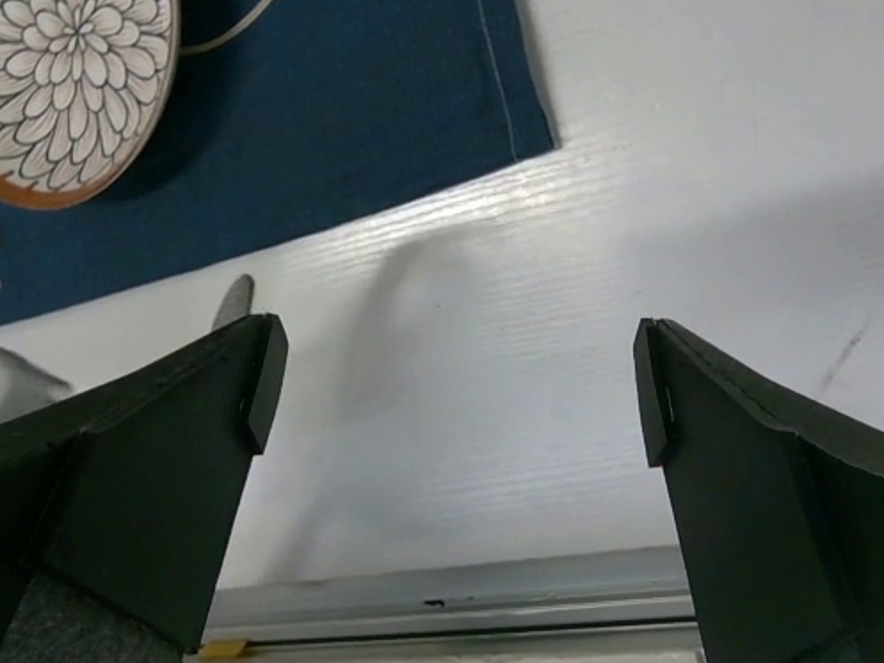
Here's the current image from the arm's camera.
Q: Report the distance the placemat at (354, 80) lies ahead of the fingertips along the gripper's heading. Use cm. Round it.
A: 21 cm along the approach axis.
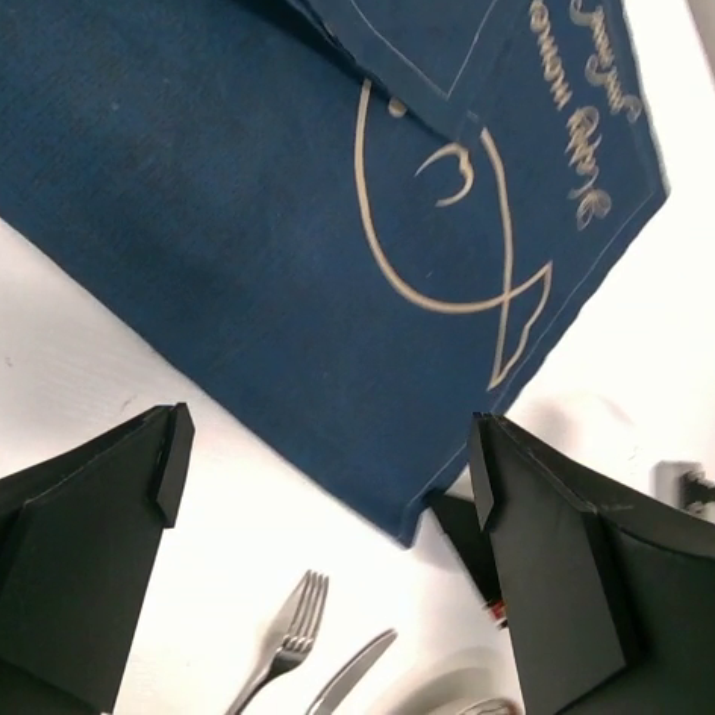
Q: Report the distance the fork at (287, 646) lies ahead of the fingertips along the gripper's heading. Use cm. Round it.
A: 1 cm along the approach axis.
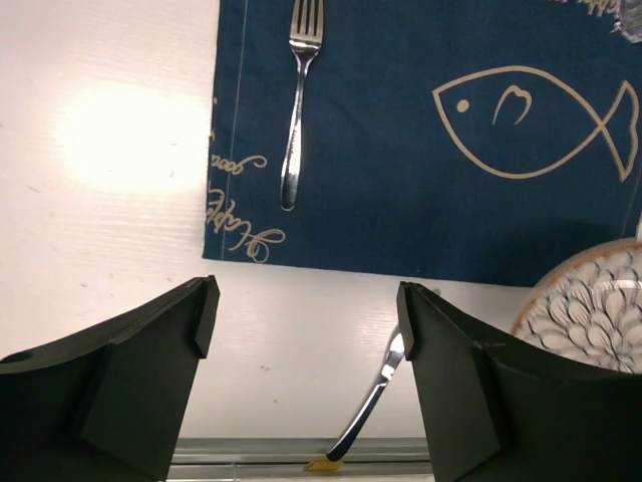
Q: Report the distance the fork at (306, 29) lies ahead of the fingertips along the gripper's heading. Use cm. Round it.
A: 28 cm along the approach axis.
